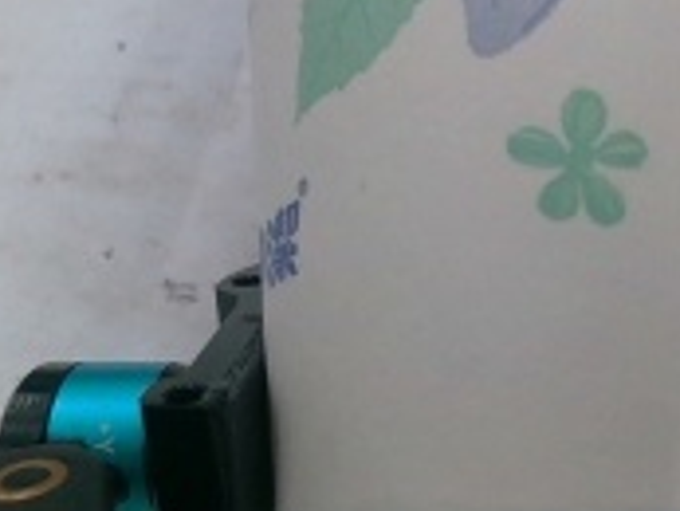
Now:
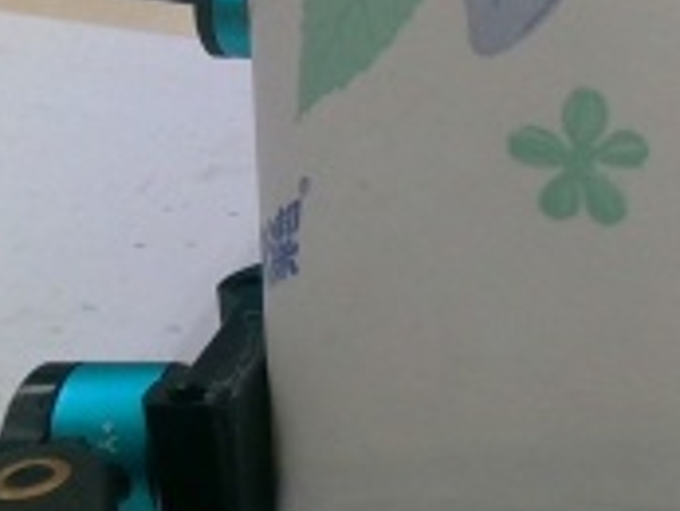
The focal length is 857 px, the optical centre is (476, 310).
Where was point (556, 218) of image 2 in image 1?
moved
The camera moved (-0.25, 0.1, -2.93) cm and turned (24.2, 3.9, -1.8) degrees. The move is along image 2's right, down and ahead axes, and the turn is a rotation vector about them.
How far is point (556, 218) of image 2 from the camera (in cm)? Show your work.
Match in image 1: it moved, so can't triangulate
Depth by eye ≈ 8.0 cm
